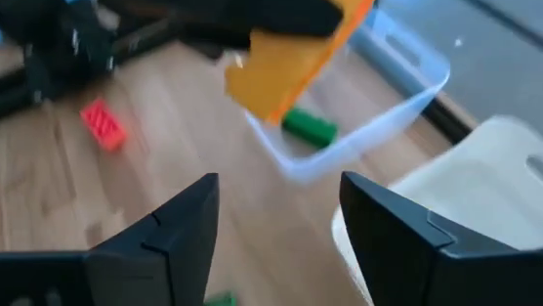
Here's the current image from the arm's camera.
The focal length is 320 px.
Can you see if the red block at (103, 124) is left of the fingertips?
Yep
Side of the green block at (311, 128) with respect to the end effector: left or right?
Right
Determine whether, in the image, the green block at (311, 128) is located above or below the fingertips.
Above
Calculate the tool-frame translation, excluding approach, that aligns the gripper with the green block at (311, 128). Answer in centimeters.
Right: 5.2 cm / down: 6.5 cm
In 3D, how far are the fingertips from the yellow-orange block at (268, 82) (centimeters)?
Approximately 3.5 cm
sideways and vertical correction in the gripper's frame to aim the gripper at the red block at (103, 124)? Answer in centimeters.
Left: 20.4 cm / down: 8.0 cm
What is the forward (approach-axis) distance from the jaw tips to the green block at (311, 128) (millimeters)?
Approximately 232 mm
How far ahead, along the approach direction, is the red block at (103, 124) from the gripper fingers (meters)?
Approximately 0.286 m
